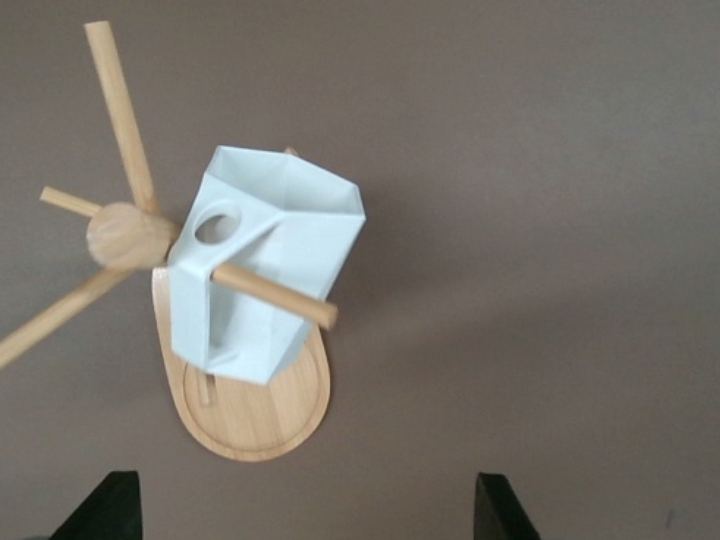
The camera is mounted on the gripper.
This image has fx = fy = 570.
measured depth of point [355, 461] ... 20.1 in.
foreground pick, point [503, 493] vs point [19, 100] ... Point [503, 493].
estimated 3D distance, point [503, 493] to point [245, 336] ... 6.6 in.
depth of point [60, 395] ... 18.9 in.
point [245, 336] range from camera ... 10.8 in.
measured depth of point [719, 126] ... 21.6 in.
